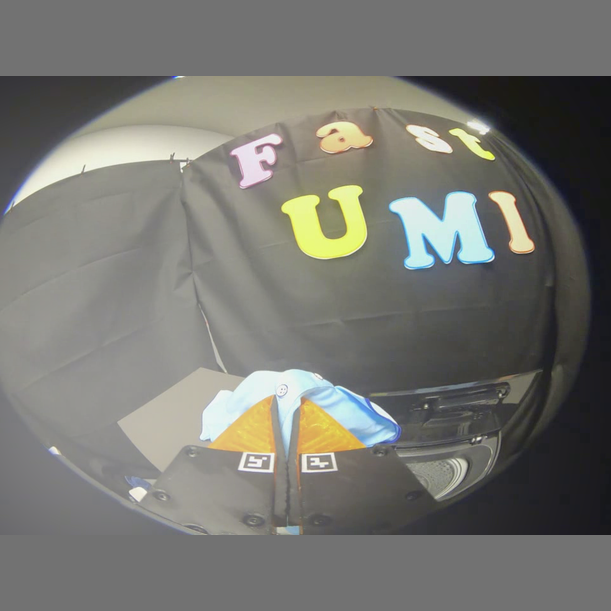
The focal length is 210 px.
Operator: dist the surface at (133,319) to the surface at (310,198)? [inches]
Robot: 35.8
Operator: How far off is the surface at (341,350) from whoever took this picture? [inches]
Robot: 34.2
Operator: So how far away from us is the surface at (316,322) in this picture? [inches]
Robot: 34.2
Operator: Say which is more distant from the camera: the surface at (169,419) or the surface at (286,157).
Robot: surface at (286,157)
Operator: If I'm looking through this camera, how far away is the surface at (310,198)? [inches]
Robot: 29.2
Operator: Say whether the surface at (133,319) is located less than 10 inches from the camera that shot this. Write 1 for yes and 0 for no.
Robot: 0
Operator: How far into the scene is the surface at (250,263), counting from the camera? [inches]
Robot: 34.1
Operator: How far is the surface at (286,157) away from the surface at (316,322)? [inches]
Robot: 34.1
